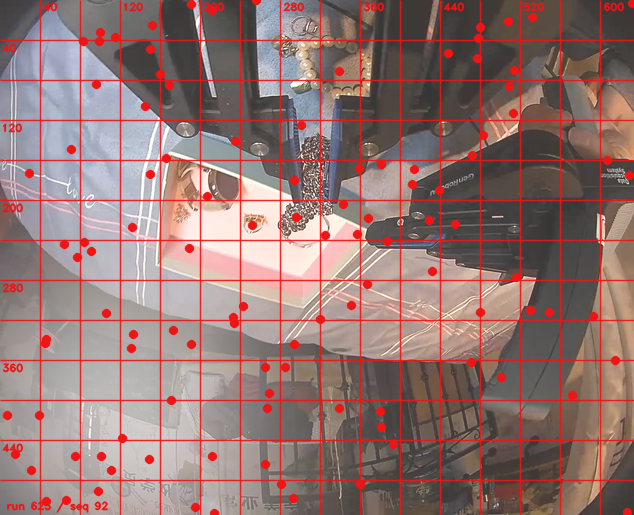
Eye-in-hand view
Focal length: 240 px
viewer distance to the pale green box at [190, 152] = 164 mm.
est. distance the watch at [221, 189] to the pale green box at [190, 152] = 48 mm.
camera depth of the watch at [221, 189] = 202 mm.
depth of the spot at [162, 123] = 170 mm.
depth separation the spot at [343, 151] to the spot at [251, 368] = 1229 mm.
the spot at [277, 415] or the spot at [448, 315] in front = The spot at [448, 315].
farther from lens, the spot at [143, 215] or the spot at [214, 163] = The spot at [143, 215].
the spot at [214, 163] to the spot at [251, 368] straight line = 1382 mm.
